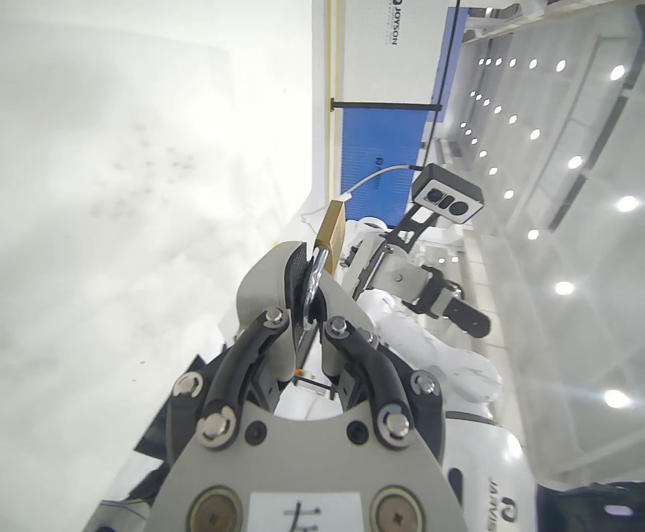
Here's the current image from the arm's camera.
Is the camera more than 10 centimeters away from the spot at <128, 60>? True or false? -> true
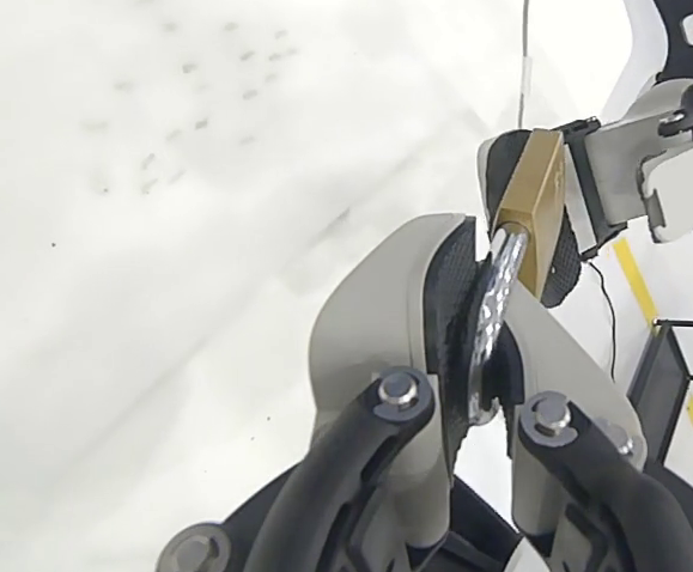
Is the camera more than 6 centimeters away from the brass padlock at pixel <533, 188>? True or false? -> true
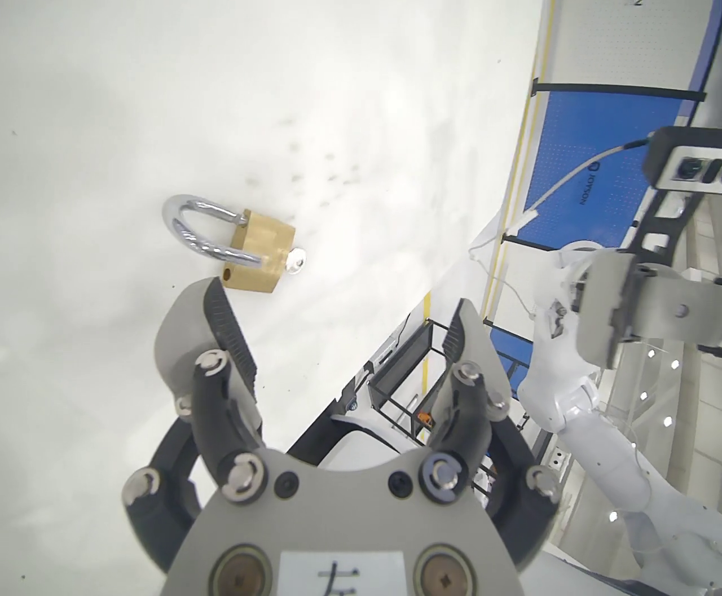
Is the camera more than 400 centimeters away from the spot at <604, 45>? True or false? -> false
